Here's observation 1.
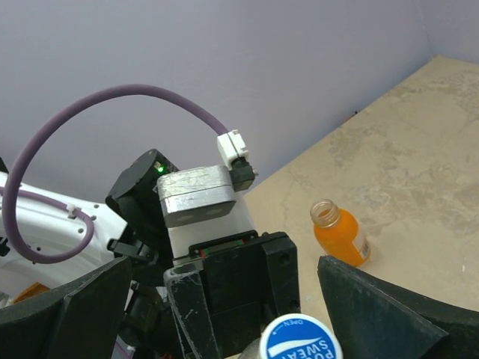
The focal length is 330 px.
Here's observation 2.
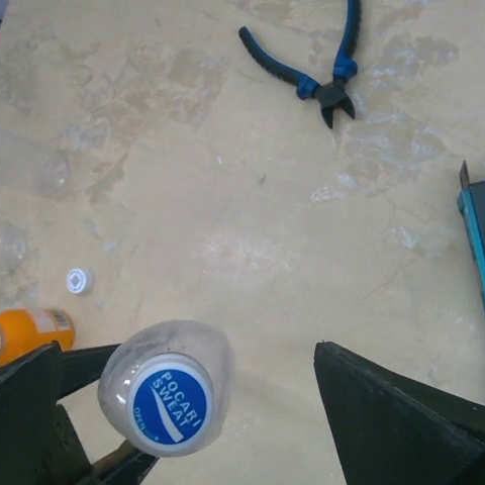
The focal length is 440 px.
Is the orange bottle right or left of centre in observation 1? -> right
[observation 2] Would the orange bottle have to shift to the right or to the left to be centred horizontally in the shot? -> right
